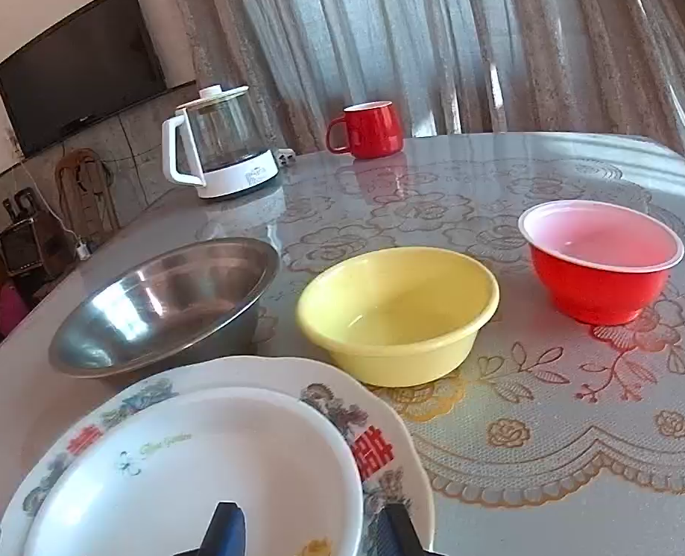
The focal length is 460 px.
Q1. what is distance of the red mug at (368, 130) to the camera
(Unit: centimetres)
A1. Its depth is about 71.3 centimetres.

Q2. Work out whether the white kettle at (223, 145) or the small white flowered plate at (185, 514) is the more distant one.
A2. Looks like the white kettle.

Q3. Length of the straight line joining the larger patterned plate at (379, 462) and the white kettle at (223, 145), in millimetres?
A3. Straight line: 615 millimetres.

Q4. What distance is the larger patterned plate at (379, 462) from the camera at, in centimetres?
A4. 16.2 centimetres or so.

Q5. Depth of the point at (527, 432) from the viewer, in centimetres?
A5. The point at (527, 432) sits about 20.6 centimetres away.

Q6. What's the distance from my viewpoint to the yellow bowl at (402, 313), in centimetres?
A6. Maybe 30.8 centimetres.

